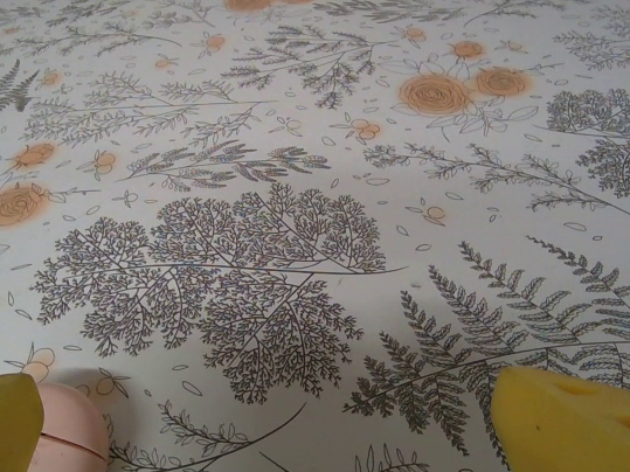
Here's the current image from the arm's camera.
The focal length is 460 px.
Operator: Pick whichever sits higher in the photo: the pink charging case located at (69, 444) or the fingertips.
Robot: the fingertips
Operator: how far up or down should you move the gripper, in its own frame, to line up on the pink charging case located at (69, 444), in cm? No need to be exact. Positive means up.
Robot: -5
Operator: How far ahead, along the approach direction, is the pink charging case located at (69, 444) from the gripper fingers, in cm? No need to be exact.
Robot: 3
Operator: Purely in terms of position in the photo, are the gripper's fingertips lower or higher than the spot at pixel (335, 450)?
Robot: higher
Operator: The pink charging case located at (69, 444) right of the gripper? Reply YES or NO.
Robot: NO
